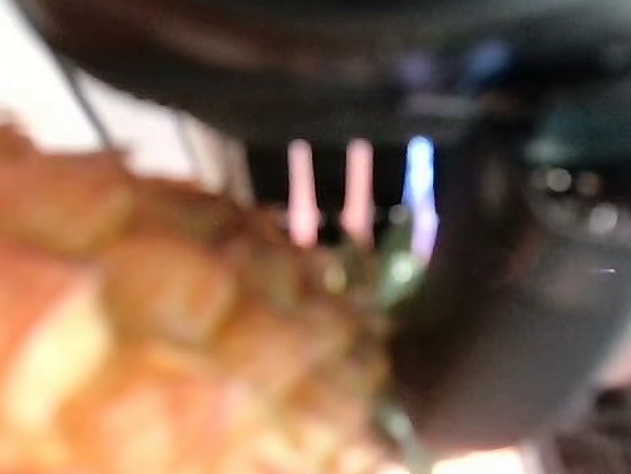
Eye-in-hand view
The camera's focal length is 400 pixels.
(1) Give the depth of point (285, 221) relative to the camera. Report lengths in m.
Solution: ~0.109 meters.
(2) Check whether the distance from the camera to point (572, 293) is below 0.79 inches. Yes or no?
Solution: No.
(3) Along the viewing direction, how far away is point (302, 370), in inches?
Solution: ~2.6 inches.
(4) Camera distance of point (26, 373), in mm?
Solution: ~65 millimeters.
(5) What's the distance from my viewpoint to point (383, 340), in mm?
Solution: ~75 millimeters.
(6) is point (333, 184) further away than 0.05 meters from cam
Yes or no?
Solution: Yes.
